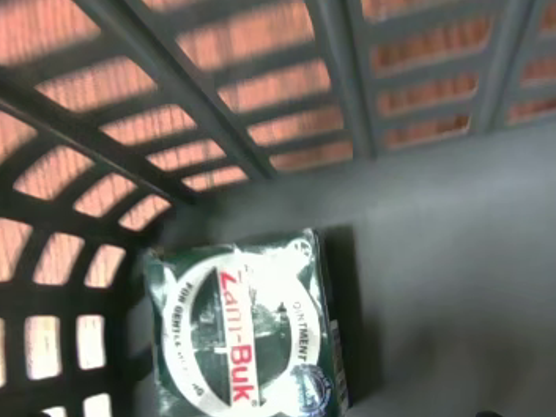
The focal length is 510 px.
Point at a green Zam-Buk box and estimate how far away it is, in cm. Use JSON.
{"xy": [246, 331], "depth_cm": 17.0}
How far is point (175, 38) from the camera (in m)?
0.10
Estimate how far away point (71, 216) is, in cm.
15.8
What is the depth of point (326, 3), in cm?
9.7
